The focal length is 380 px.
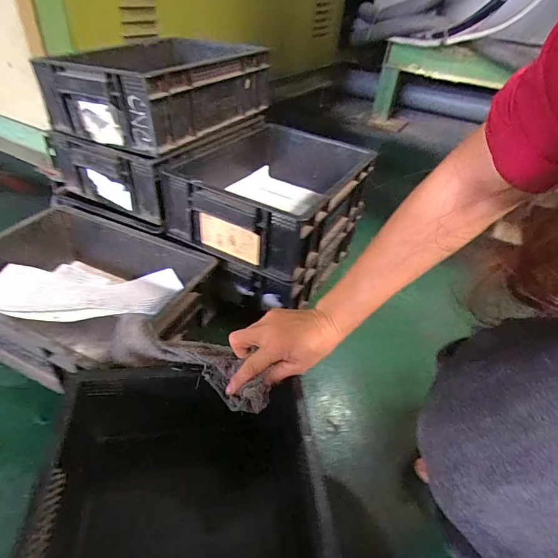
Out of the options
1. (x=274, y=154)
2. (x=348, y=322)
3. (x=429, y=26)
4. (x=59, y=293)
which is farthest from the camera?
(x=429, y=26)

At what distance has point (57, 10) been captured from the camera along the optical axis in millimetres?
689

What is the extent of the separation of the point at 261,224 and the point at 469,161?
275 millimetres

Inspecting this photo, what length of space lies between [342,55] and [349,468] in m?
1.770

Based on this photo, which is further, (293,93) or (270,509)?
(293,93)

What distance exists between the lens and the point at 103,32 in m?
0.749

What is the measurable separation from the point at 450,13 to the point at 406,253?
139.1 cm

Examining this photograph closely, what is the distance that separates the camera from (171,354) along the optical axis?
425mm

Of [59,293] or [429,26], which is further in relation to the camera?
[429,26]

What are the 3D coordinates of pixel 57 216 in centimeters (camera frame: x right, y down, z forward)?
(-38.7, -11.0, 65.9)

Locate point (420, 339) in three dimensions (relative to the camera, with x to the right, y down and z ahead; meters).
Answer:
(0.256, 0.110, 0.683)

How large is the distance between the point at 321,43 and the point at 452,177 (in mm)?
1446

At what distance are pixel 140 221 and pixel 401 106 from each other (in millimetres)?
1462

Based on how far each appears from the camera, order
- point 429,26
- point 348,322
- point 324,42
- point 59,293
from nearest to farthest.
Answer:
point 348,322
point 59,293
point 429,26
point 324,42

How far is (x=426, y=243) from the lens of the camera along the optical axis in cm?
36.2

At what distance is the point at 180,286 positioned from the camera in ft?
2.111

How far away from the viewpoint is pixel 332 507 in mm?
444

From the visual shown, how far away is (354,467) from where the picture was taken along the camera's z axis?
1.562 feet

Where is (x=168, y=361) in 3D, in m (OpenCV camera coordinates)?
(-0.125, 0.093, 0.427)

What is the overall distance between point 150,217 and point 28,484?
40.7cm

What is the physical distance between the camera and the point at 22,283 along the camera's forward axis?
59.0 centimetres

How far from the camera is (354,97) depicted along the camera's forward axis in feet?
6.590

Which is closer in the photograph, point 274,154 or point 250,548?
point 250,548
